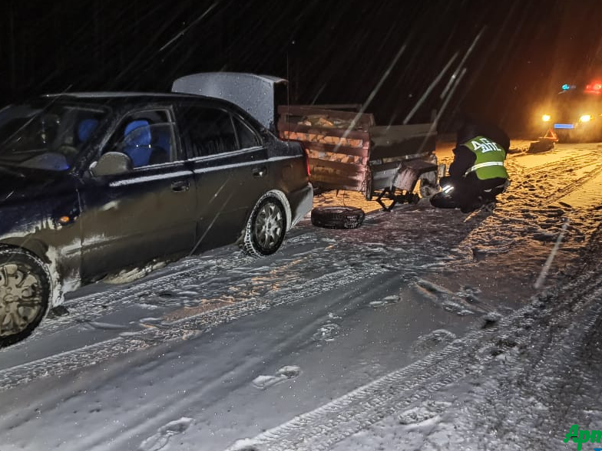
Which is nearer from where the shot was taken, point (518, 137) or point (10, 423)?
point (10, 423)

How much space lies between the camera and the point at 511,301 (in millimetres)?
4640

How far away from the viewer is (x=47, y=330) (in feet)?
13.2

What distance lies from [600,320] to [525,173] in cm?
721

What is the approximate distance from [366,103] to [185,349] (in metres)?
17.4

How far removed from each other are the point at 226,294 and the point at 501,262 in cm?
284

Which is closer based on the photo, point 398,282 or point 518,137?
point 398,282

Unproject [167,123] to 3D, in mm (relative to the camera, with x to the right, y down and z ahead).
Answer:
(-1158, -886, 4838)

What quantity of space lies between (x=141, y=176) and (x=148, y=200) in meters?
0.20

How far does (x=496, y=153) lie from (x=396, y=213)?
1687mm

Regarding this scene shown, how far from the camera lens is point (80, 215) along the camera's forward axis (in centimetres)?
402

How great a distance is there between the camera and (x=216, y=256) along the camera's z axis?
19.0 feet

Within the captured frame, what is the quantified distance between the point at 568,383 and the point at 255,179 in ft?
11.0

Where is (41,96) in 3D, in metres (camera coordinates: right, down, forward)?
(-2.32, -1.16, 5.00)

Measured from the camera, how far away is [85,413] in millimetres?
3041

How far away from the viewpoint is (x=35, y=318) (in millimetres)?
3900

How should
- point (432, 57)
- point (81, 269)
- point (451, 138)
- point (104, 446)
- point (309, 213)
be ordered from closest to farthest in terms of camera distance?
point (104, 446), point (81, 269), point (309, 213), point (451, 138), point (432, 57)

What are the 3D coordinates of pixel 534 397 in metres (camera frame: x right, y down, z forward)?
(1.36, 1.00, 3.20)

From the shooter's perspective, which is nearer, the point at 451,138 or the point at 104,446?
the point at 104,446

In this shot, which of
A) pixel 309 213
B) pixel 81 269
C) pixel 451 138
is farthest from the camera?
pixel 451 138

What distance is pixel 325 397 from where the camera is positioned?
3.19 meters

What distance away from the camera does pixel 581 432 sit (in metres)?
2.88

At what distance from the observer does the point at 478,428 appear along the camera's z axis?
9.50 feet
